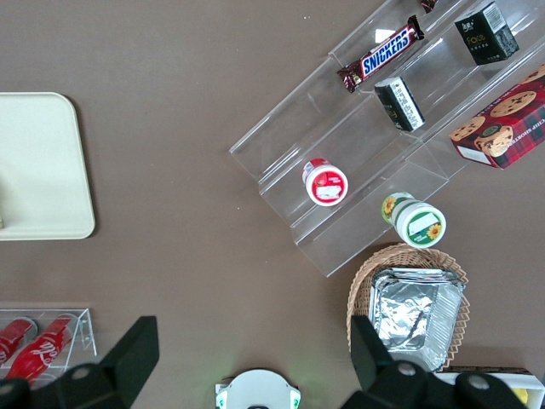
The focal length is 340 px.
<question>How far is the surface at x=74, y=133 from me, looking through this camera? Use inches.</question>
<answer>around 22.1 inches</answer>
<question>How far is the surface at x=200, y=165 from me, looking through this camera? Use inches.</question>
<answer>around 23.2 inches</answer>
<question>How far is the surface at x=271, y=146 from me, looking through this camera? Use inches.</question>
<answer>around 22.9 inches</answer>
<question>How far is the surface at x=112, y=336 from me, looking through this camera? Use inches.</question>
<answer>around 28.2 inches</answer>
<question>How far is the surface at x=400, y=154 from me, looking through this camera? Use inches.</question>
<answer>around 22.5 inches</answer>
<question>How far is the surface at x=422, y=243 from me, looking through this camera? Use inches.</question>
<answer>around 15.4 inches</answer>
